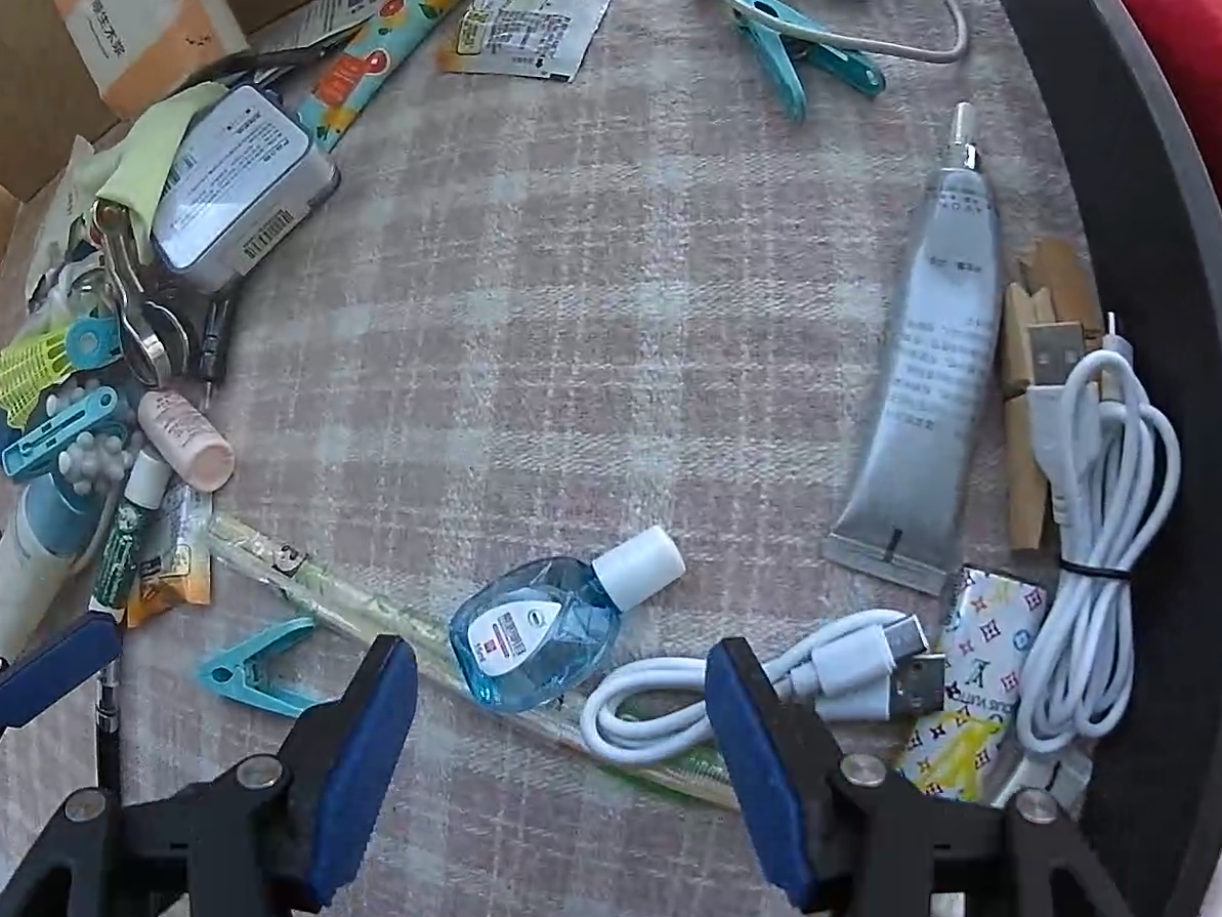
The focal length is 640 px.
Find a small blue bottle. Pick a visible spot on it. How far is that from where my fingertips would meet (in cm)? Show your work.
Where the fingertips would meet: at (560, 662), depth ~ 12.9 cm
Small blue bottle: at (537, 631), depth ~ 13.2 cm
Ahead = object depth - fingertip depth = 13.2 - 12.9 = 0.3 cm
Right of the fingertips ~ -0.5 cm
Down from the fingertips ~ -0.6 cm
Straight-line distance = sqrt(ahead**2 + right**2 + down**2) = sqrt(0.3**2 + (-0.5)**2 + (-0.6)**2) = 0.8 cm
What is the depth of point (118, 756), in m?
0.213
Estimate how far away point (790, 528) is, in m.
0.134
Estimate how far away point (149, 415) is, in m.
0.198
